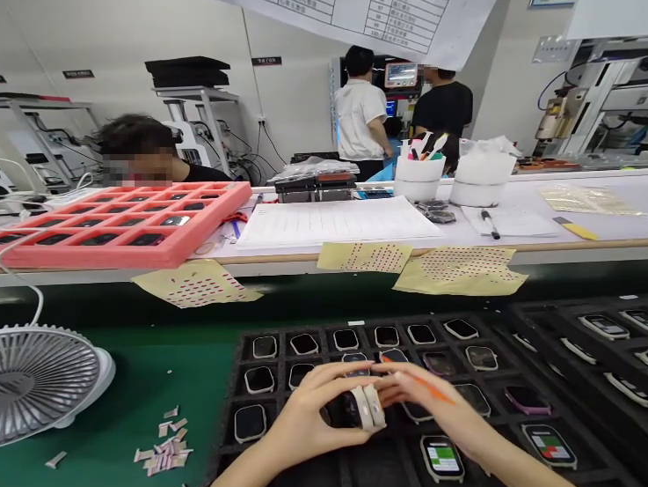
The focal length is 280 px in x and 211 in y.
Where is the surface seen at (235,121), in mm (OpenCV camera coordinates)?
(-887, -1611, 2891)

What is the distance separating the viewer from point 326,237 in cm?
42.1

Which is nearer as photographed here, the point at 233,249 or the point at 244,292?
the point at 233,249

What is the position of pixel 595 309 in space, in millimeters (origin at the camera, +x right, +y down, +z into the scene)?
(427, 138, 437)

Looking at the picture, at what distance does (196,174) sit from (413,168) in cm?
98.6

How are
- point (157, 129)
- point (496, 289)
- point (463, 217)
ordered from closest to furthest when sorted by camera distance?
point (496, 289), point (463, 217), point (157, 129)

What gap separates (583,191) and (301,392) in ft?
2.421

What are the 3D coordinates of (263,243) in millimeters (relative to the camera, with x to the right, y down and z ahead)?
(-89, 0, 412)

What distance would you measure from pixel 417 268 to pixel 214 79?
2.425m

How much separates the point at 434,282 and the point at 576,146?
144.7 centimetres

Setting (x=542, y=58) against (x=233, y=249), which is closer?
(x=233, y=249)

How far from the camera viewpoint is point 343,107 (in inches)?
77.54

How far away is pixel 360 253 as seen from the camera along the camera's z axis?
37.7 centimetres

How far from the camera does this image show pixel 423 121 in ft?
6.313

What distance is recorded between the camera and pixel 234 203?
0.541 meters

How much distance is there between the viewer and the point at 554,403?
1.128ft

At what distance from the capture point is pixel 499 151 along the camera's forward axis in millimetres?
468

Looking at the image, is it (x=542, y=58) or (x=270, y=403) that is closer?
(x=270, y=403)

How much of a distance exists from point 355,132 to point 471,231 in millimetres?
1859

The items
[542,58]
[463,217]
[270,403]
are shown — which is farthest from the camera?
[542,58]

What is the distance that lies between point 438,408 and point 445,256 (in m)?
0.236

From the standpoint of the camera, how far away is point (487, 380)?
0.384 metres

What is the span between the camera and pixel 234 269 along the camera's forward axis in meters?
0.400
